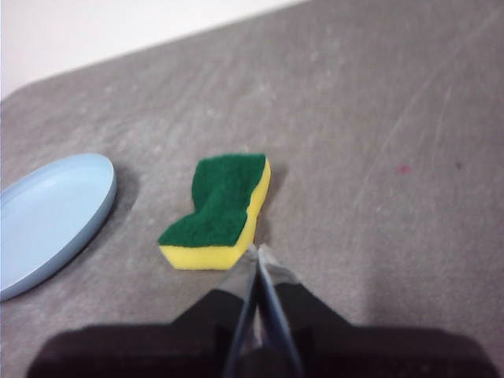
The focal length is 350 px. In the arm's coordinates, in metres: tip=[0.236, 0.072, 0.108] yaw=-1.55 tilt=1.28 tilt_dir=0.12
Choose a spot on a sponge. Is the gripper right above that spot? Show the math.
Sponge: pixel (210, 238)
Spot straight below the gripper: (311, 373)
Gap right in the image: about -0.054 m
Gap up in the image: about 0.083 m
Image right, in the arm's axes = (cos(yaw), sin(yaw)) = (cos(-1.55), sin(-1.55)) = (0.021, -1.000)
Image up, in the arm's axes = (-sin(yaw), cos(yaw)) = (1.000, 0.021)
Move = gap right * image right + gap up * image up = -0.054 * (0.021, -1.000) + 0.083 * (1.000, 0.021) = (0.082, 0.056) m
New position = tip + move = (0.236, 0.072) + (0.082, 0.056) = (0.318, 0.128) m
Length of the move = sqrt(0.082^2 + 0.056^2) = 0.099 m
Lined up (within 0.02 m)? 0.099 >= 0.02, so no
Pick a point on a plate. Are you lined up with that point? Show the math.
Plate: pixel (55, 209)
Spot straight below the gripper: (311, 373)
Gap right in the image: about -0.267 m
Gap up in the image: about 0.211 m
Image right, in the arm's axes = (cos(yaw), sin(yaw)) = (cos(-1.55), sin(-1.55)) = (0.021, -1.000)
Image up, in the arm's axes = (-sin(yaw), cos(yaw)) = (1.000, 0.021)
Move = gap right * image right + gap up * image up = -0.267 * (0.021, -1.000) + 0.211 * (1.000, 0.021) = (0.205, 0.271) m
New position = tip + move = (0.236, 0.072) + (0.205, 0.271) = (0.441, 0.343) m
Length of the move = sqrt(0.205^2 + 0.271^2) = 0.340 m
Lined up (within 0.02 m)? 0.340 >= 0.02, so no
